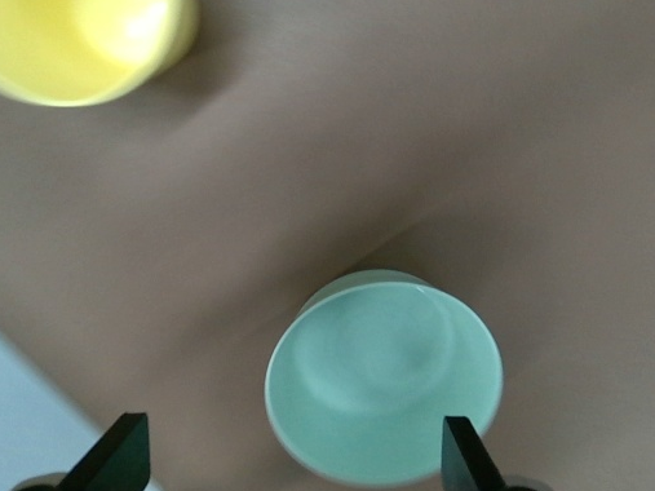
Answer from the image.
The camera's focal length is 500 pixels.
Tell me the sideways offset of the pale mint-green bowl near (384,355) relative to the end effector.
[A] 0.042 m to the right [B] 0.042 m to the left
A
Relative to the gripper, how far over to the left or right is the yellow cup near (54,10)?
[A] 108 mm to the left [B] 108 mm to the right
A
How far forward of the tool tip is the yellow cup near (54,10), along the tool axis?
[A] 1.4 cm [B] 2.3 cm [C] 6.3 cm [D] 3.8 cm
C
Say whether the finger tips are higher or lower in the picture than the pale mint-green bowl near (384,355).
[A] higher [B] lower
B
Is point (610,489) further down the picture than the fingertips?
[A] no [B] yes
B
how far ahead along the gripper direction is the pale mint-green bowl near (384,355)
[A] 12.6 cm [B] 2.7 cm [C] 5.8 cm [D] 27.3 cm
A
